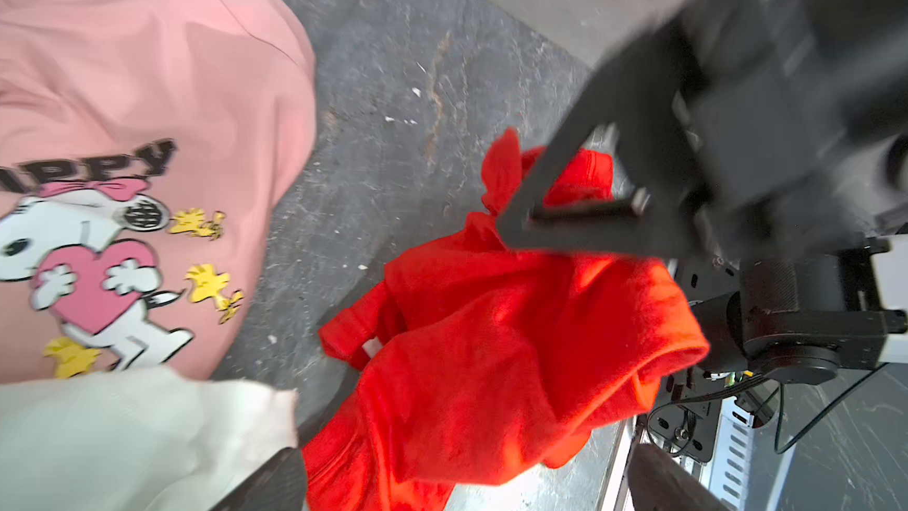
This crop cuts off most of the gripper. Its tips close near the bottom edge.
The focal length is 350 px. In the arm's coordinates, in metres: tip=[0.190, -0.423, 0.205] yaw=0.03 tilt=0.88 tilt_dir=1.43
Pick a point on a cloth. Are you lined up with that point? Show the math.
Cloth: pixel (530, 348)
Going straight down, the gripper lands at: (426, 454)
Offset right in the picture ≈ 0.037 m
Offset up in the picture ≈ 0.043 m
Picture right, in the arm's axes = (cos(yaw), sin(yaw)) = (cos(0.03), sin(0.03)) = (1.000, 0.030)
Picture up, in the arm's axes = (-sin(yaw), cos(yaw)) = (-0.030, 1.000)
Move = offset right · picture right + offset up · picture up = 0.037 · (1.000, 0.030) + 0.043 · (-0.030, 1.000) = (0.036, 0.044) m
Target = tip + move = (0.190, -0.423) + (0.036, 0.044) = (0.226, -0.379) m
Length of the move = √(0.036² + 0.044²) = 0.057 m
Lined up (within 0.02 m)? 0.057 ≥ 0.02, so no
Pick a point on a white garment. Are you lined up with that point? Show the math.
White garment: pixel (106, 458)
Going straight down, the gripper lands at: (426, 454)
Offset right in the picture ≈ -0.145 m
Offset up in the picture ≈ 0.001 m
Picture right, in the arm's axes = (cos(yaw), sin(yaw)) = (cos(0.03), sin(0.03)) = (1.000, 0.030)
Picture up, in the arm's axes = (-sin(yaw), cos(yaw)) = (-0.030, 1.000)
Move = offset right · picture right + offset up · picture up = -0.145 · (1.000, 0.030) + 0.001 · (-0.030, 1.000) = (-0.145, -0.003) m
Target = tip + move = (0.190, -0.423) + (-0.145, -0.003) = (0.045, -0.426) m
Length of the move = √((-0.145)² + (-0.003)²) = 0.145 m
Lined up (within 0.02 m)? 0.145 ≥ 0.02, so no
